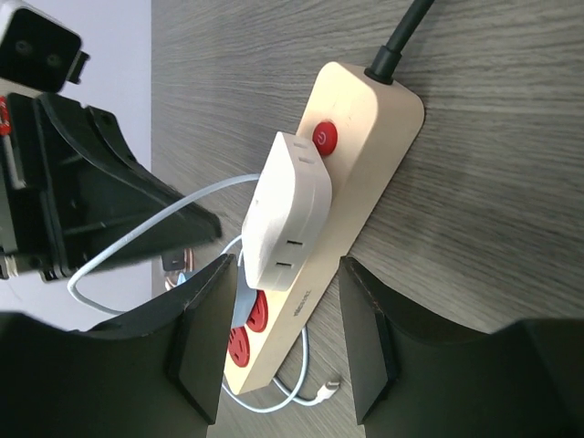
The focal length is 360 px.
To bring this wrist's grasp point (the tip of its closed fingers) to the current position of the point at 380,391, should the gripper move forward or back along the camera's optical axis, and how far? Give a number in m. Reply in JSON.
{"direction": "back", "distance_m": 0.073}

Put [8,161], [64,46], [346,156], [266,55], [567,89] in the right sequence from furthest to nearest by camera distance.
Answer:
[266,55] → [64,46] → [8,161] → [346,156] → [567,89]

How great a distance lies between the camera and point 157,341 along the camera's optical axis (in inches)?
2.47

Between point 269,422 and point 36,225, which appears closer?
point 36,225

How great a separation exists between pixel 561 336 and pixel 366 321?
0.198 feet

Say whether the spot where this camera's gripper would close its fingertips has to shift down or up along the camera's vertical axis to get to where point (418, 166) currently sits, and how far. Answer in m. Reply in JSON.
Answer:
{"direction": "up", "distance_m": 0.041}

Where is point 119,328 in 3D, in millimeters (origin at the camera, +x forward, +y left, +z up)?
(67, 33, -21)

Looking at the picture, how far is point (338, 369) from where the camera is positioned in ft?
0.707

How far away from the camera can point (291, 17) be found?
227mm

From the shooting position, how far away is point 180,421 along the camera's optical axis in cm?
8.0

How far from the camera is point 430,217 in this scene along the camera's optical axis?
153 millimetres

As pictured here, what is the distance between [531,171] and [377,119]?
0.056m

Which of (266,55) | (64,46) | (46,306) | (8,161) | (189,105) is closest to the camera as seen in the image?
(8,161)

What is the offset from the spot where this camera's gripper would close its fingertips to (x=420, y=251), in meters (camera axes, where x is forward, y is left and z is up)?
(0.009, -0.059, 0.003)

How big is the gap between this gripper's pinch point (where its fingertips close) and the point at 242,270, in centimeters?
8.1

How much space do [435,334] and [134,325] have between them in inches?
2.30

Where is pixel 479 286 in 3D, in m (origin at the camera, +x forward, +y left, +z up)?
(0.137, -0.072, -0.026)

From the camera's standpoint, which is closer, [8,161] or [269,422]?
[8,161]

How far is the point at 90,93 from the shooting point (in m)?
0.571

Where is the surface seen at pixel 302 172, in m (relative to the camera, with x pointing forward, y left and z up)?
(0.140, -0.004, 0.018)

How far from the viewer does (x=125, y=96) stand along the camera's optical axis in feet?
1.962

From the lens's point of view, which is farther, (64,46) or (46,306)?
(46,306)

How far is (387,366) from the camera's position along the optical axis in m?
0.071

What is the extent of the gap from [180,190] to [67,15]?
326 millimetres

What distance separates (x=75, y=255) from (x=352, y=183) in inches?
5.80

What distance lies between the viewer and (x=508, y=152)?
12.4cm

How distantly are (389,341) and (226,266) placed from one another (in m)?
0.068
